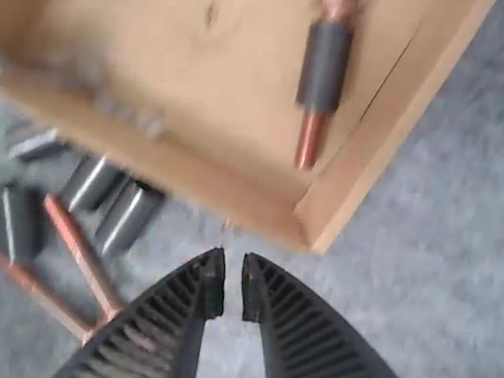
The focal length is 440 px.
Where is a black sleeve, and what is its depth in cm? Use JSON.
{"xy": [326, 67], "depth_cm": 18.6}
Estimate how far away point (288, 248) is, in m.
0.222
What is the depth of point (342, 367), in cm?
8.8
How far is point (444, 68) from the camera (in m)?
0.162
